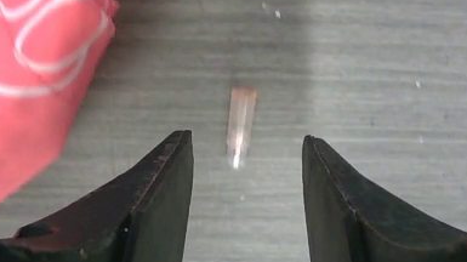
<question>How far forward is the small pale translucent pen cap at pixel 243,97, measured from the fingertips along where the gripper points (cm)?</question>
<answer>4.0cm</answer>
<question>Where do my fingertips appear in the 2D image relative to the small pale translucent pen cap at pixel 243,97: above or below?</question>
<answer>Below</answer>
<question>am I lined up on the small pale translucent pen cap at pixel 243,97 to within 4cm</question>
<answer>Yes</answer>
